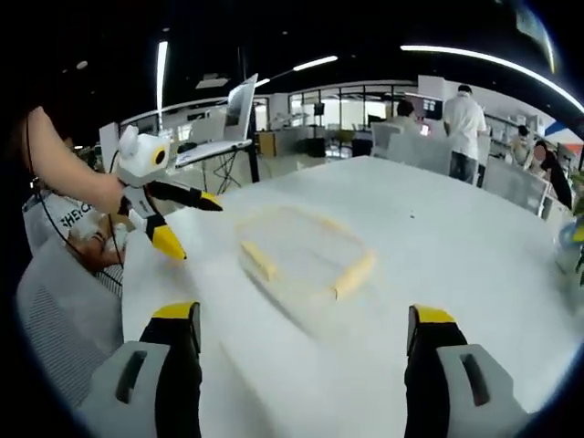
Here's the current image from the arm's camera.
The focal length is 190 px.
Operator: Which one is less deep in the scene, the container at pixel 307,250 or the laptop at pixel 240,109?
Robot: the container
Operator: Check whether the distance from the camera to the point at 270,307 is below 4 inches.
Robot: nope
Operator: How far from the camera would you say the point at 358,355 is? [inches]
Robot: 6.3 inches
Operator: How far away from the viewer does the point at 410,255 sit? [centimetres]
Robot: 29.2 centimetres
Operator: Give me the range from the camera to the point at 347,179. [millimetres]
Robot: 663 millimetres
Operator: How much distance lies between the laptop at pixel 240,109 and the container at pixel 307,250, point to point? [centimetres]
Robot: 60.1 centimetres
